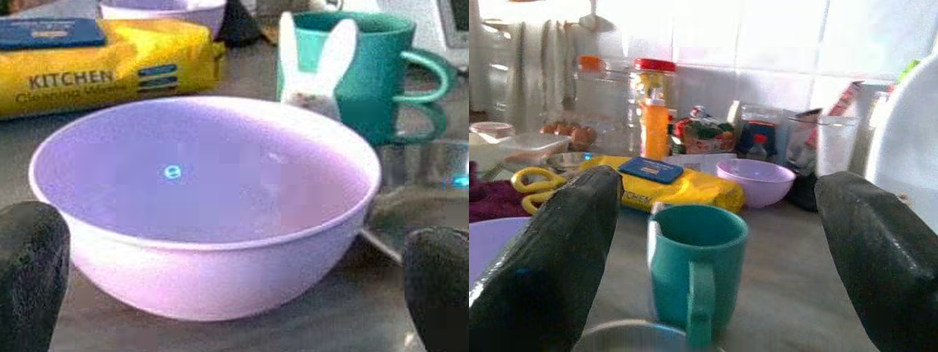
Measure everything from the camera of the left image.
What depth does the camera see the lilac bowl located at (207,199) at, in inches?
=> 10.1 in.
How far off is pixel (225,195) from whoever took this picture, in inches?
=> 10.2 in.
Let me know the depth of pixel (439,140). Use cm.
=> 31.0 cm.
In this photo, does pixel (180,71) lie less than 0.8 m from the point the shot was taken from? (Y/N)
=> Y.
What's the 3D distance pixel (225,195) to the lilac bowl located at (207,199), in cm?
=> 1.0 cm.
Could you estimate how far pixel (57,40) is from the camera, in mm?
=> 404 mm.
